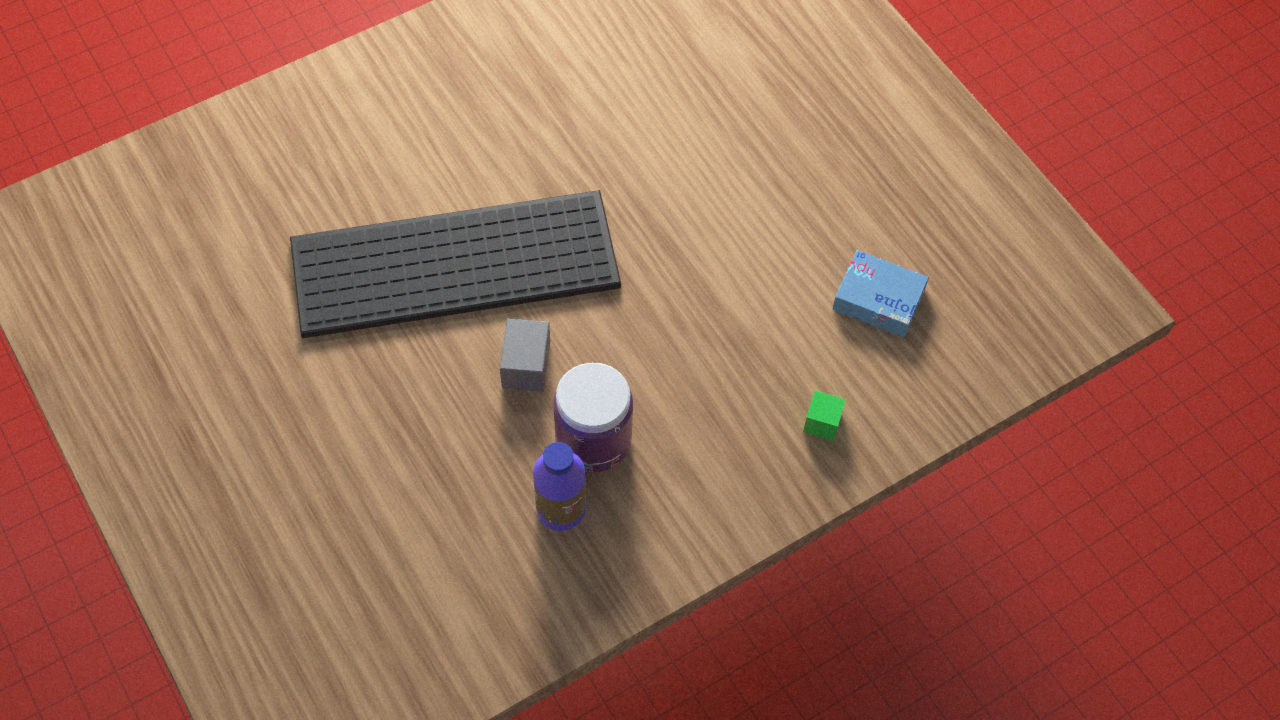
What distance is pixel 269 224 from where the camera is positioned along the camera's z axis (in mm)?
1835

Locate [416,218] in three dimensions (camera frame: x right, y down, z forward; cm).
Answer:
(-25.5, -16.2, 182.7)

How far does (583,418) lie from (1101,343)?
60.2 centimetres

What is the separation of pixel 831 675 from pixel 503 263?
0.901m

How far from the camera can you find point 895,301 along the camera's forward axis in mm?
1770

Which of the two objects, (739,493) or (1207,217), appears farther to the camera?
(1207,217)

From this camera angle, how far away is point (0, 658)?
2328mm

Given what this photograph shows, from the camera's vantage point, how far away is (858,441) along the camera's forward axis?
67.51 inches

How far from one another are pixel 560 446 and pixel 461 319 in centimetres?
27.7

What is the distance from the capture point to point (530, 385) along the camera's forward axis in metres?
1.725

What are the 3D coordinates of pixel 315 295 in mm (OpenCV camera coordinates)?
(-359, -71, 1770)

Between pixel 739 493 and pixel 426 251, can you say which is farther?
pixel 426 251

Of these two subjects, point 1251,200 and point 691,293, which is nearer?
point 691,293

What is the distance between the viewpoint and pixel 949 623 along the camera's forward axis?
238.5cm

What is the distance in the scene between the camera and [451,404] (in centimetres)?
172.7

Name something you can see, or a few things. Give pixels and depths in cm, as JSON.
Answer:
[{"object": "keyboard", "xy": [452, 263], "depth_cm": 179.4}, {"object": "bottle", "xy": [559, 487], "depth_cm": 157.6}]

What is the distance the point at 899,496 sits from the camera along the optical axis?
8.152 feet

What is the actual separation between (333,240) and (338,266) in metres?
0.036
